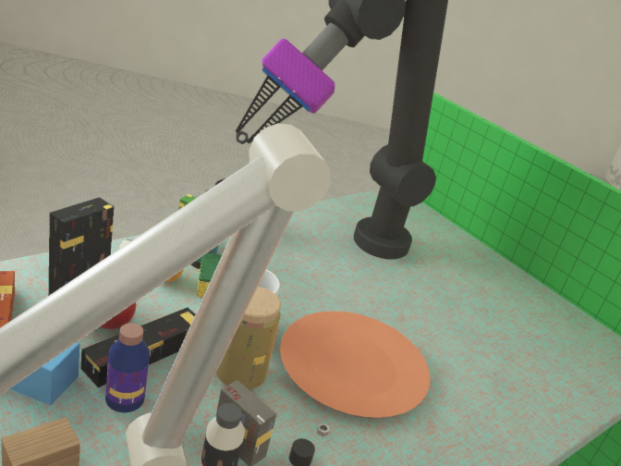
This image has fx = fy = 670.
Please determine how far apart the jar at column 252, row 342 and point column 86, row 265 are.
30.2 cm
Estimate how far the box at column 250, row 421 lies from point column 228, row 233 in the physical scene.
38.0 cm
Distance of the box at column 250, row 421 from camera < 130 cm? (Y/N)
Y
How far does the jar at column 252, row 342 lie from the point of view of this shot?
95.0 cm
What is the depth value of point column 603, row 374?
122.9 cm
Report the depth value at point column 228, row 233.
56.2 cm
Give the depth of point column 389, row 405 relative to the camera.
102.4 cm
